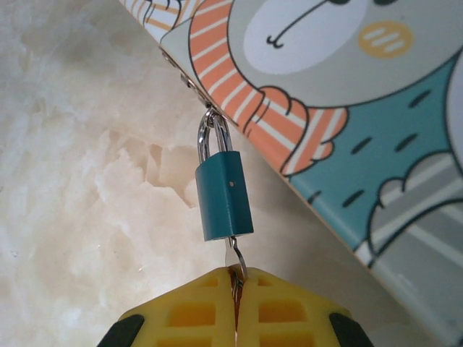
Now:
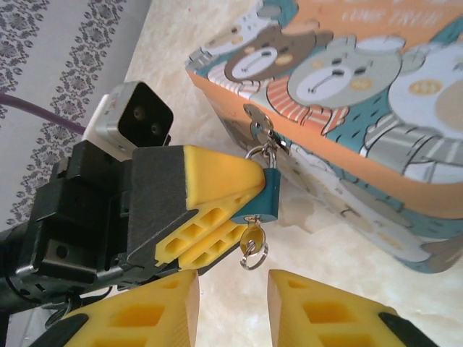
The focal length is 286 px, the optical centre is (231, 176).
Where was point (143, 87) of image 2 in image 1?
moved
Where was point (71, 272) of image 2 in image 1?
moved
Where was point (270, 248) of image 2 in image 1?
[126, 215]
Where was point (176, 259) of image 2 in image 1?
out of view
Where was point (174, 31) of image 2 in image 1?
out of view
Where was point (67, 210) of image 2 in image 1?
out of view
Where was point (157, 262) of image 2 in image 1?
out of view
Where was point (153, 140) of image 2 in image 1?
out of view
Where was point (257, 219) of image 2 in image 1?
moved
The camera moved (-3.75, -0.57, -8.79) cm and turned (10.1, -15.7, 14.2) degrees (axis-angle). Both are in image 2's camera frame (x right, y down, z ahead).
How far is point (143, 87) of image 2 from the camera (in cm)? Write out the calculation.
Match in image 1: it moved, so can't triangulate
Estimated depth ≈ 18.8 cm
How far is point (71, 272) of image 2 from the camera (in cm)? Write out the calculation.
Match in image 1: it moved, so can't triangulate
Estimated depth ≈ 12.7 cm
